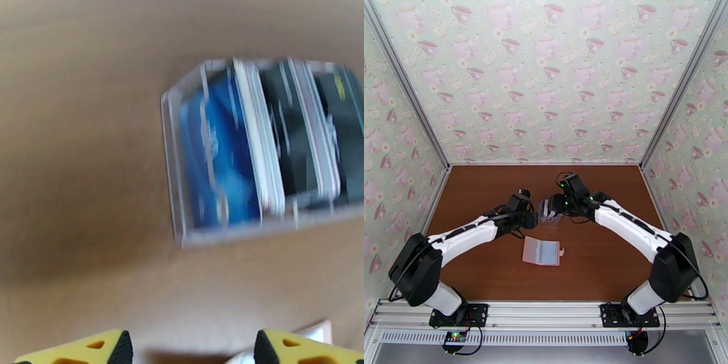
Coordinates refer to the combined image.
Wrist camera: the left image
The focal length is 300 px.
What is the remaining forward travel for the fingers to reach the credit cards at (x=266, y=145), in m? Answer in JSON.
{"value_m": 0.088}
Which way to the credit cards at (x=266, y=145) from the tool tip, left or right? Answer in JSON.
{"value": "right"}
